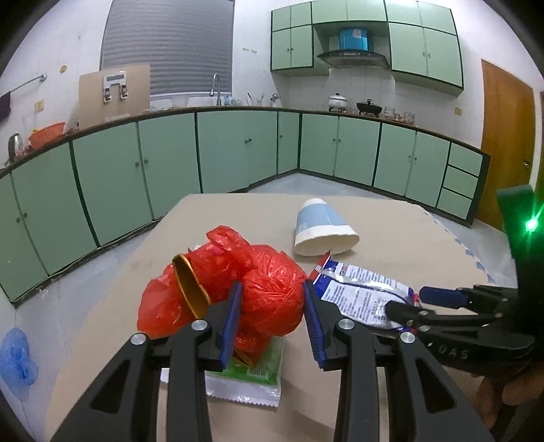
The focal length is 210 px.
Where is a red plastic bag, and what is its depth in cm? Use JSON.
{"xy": [163, 312], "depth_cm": 12.5}
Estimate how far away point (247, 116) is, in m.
1.56
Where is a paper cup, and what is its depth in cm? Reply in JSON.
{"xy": [322, 231], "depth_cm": 24.7}
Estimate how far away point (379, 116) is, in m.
1.79
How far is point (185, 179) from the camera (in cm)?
135.6
